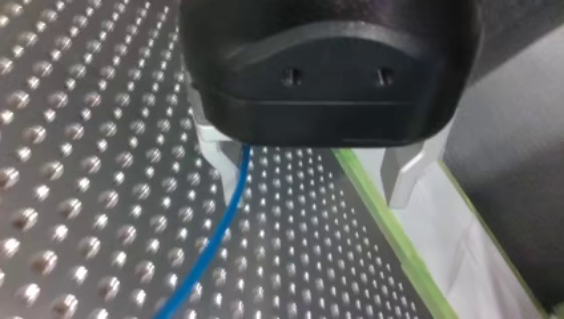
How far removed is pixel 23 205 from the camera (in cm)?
17.1

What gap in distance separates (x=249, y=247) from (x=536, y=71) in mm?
659

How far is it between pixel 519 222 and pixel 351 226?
0.511 meters

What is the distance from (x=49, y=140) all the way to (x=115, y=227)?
53mm

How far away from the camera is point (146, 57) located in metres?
0.282

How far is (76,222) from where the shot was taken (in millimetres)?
185

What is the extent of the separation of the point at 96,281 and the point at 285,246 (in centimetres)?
14.8

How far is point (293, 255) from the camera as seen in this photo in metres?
0.302

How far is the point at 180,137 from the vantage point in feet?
0.871

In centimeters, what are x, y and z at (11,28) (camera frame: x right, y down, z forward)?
(-14.5, -7.6, 21.2)

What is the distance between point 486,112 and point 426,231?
1.104ft

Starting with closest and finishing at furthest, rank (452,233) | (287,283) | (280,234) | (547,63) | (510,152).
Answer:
(287,283), (280,234), (452,233), (547,63), (510,152)

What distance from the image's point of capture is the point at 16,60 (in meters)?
0.205

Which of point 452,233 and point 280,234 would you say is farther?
point 452,233

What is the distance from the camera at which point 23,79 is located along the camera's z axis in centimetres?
20.2

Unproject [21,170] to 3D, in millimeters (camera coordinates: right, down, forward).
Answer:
(-116, -1, 178)

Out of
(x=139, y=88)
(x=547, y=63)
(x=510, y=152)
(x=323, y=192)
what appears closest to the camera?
(x=139, y=88)

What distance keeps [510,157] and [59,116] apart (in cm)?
74.6

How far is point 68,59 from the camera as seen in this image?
23.0cm

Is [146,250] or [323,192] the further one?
[323,192]

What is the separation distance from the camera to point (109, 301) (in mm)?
180

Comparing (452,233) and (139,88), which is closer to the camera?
(139,88)

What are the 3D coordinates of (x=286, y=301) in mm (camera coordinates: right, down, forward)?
(0, 87, 273)
